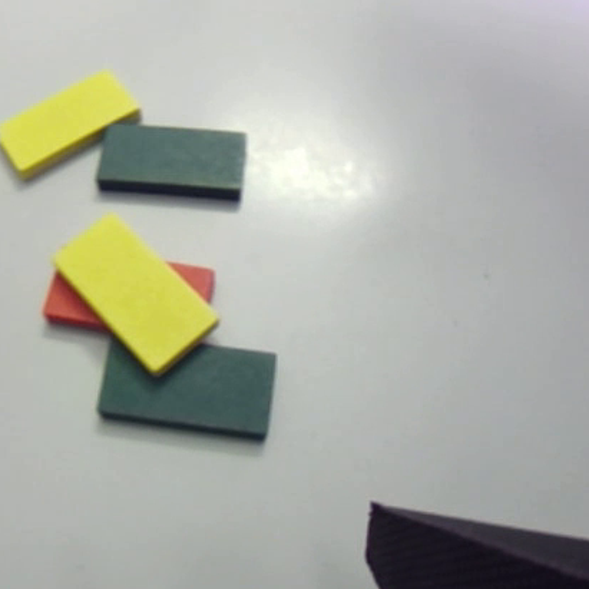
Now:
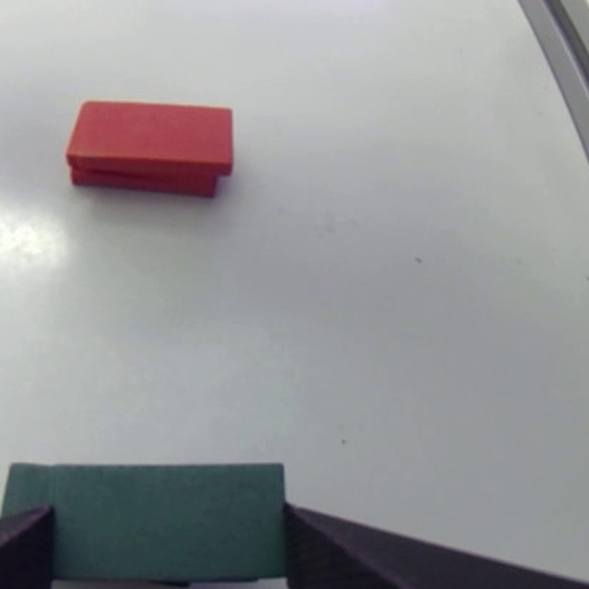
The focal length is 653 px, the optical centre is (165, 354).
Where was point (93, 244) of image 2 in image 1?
out of view
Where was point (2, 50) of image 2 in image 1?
out of view
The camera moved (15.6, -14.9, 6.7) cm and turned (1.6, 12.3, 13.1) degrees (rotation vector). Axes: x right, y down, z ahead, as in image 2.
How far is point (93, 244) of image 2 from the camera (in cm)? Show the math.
Same point in image 1: out of view, so can't triangulate
Estimated depth ~ 17.6 cm
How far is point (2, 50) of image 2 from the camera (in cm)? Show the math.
Same point in image 1: out of view, so can't triangulate
Estimated depth ~ 20.4 cm
